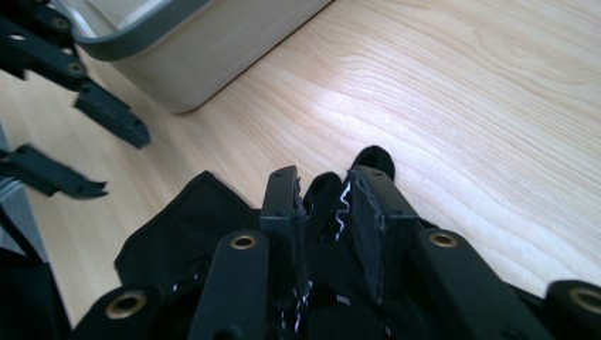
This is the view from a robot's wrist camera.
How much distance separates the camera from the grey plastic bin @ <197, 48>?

Roughly 8.6 inches.

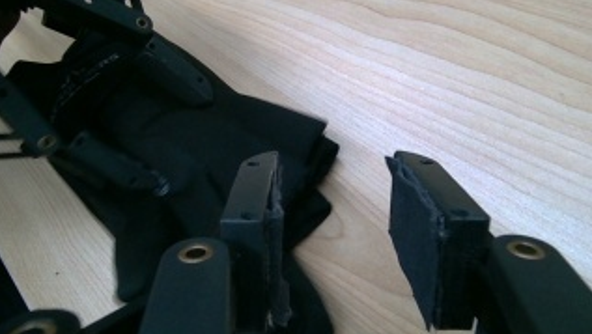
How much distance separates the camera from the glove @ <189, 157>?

Roughly 7.7 inches.

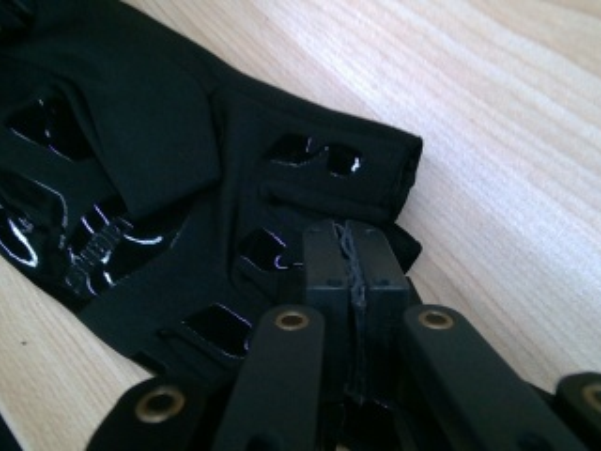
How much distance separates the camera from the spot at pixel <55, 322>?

Roughly 5.4 inches.

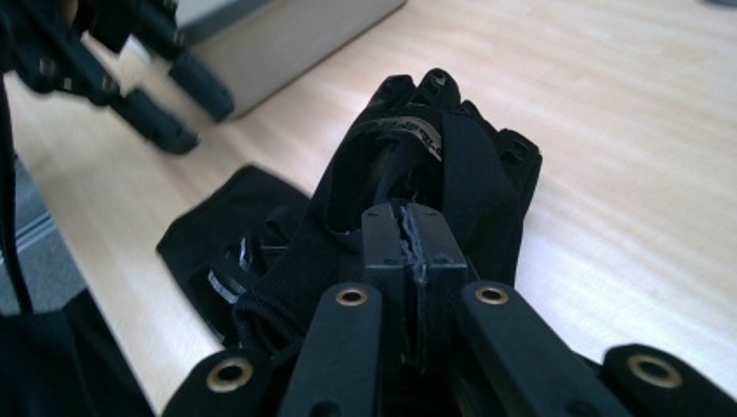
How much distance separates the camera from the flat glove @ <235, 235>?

Roughly 9.5 inches.

